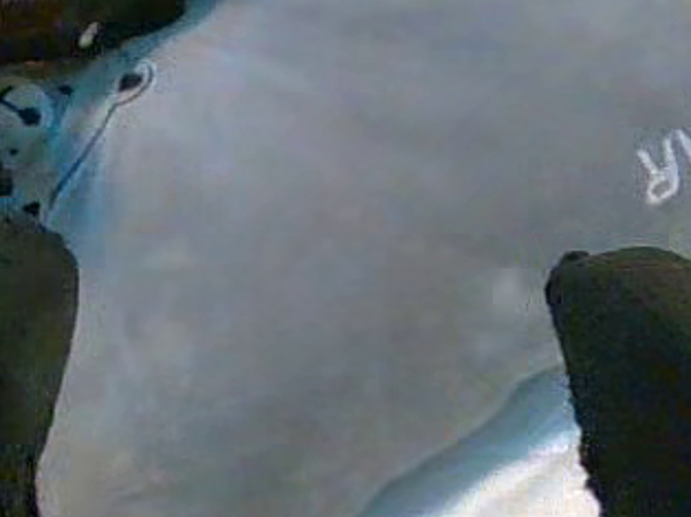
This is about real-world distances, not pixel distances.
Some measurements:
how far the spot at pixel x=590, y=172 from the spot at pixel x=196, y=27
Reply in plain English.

From the spot at pixel x=590, y=172 to the spot at pixel x=196, y=27 it is 132 millimeters.

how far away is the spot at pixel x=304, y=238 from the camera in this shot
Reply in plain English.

Seen from the camera, the spot at pixel x=304, y=238 lies at a depth of 261 millimeters.

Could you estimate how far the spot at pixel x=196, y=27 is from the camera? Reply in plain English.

The camera sees the spot at pixel x=196, y=27 at a depth of 271 millimeters.

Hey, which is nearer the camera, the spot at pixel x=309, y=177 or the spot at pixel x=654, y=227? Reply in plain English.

Of the two, the spot at pixel x=309, y=177 and the spot at pixel x=654, y=227, the one nearest the camera is the spot at pixel x=309, y=177.

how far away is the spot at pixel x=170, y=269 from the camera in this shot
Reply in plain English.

Looking through the camera, the spot at pixel x=170, y=269 is about 254 millimeters away.

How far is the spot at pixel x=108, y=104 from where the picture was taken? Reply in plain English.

The spot at pixel x=108, y=104 sits 263 millimeters from the camera.

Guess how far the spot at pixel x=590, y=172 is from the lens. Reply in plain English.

The estimated depth of the spot at pixel x=590, y=172 from the camera is 290 millimeters.

